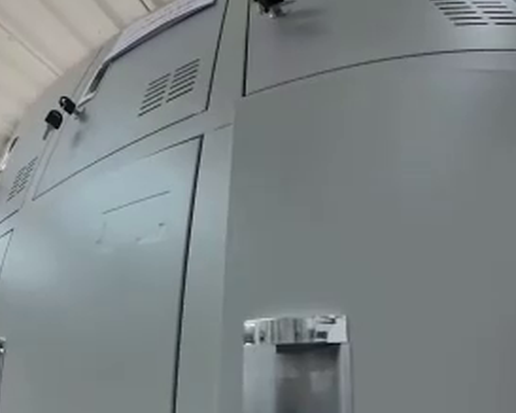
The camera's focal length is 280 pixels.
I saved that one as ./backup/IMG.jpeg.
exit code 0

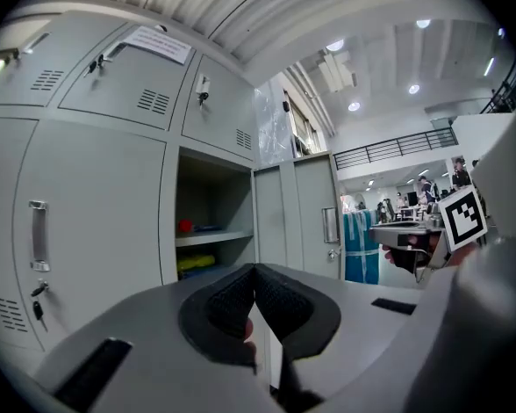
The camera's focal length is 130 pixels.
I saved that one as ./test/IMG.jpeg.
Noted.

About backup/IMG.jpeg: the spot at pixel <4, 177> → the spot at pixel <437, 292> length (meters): 0.627
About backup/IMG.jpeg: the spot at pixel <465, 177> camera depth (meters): 0.125
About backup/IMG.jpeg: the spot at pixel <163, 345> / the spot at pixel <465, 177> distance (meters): 0.174
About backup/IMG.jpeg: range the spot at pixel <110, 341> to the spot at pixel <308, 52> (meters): 0.253
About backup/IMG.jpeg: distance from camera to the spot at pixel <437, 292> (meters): 0.101
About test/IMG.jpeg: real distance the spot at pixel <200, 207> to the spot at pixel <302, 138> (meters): 3.791
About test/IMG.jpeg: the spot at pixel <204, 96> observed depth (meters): 0.267
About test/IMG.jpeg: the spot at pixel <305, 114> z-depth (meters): 4.343
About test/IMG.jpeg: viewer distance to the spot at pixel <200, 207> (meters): 0.637
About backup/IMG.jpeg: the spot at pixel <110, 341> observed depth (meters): 0.146
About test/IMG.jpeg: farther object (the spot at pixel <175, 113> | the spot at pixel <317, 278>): spot at pixel <175, 113>
